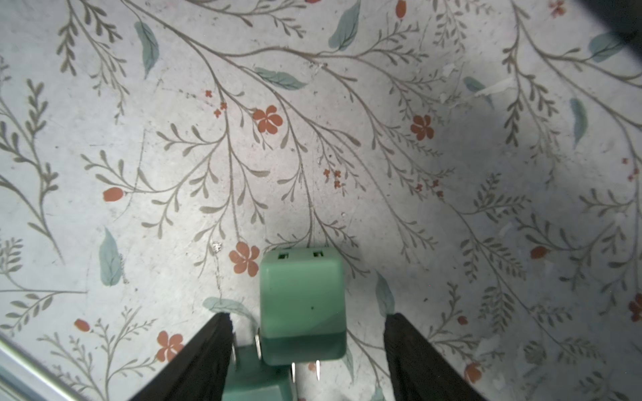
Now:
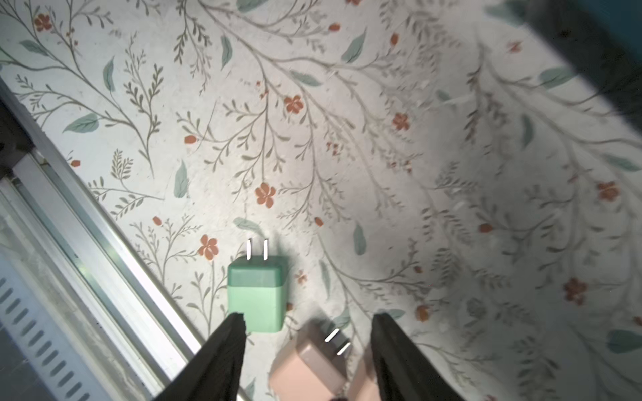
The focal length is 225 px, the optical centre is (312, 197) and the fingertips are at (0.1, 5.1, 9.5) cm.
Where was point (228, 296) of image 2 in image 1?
out of view
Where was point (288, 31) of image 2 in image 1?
[243, 7]
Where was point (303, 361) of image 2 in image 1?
out of view
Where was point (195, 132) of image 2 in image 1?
[120, 182]
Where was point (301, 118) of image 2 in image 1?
[282, 139]
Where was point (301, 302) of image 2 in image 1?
[317, 394]
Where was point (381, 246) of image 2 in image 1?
[413, 299]
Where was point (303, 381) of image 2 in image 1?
out of view
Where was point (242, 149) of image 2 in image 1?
[199, 197]
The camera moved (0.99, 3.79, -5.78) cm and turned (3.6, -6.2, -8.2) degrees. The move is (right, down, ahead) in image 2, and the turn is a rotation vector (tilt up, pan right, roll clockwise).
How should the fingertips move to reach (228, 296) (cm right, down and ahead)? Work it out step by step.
In image 1: out of view, so can't triangulate
Depth by eye ~ 16.2 cm
Right of the camera ~ -6.0 cm
Down from the camera ~ 6.6 cm
From the fingertips = (right, down, depth) - fingertips = (-6.0, 6.6, 16.2) - (0.1, 5.1, 9.5) = (-6.1, 1.5, 6.7) cm
Between the fingers? no
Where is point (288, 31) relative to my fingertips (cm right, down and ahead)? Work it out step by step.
In image 1: (243, 7)
Lens distortion: small
Without the rotation = (243, 7) rotated by (-3.6, 6.2, 8.2) degrees = (296, 28)
Disparity in x = 296 - 288 = 8 px, too small to triangulate
Depth by eye ~ 18.8 cm
Right of the camera ~ -2.0 cm
Down from the camera ~ -12.9 cm
From the fingertips = (right, down, depth) - fingertips = (-2.0, -12.9, 18.8) - (0.1, 5.1, 9.5) = (-2.1, -18.0, 9.3) cm
Between the fingers? no
